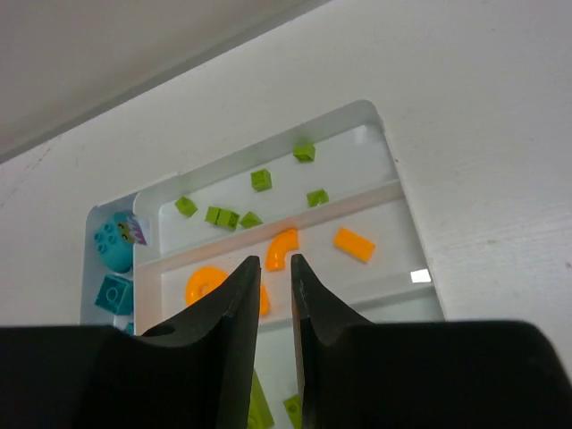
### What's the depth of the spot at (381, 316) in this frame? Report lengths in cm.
The spot at (381, 316) sits about 27 centimeters away.

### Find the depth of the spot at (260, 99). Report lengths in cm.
Around 39 centimeters.

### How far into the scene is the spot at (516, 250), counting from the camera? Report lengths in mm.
The depth is 245 millimeters.

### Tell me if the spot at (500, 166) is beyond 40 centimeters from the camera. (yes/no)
no

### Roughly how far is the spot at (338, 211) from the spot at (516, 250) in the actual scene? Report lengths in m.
Roughly 0.13 meters in a straight line.

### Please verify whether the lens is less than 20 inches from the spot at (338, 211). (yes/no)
yes

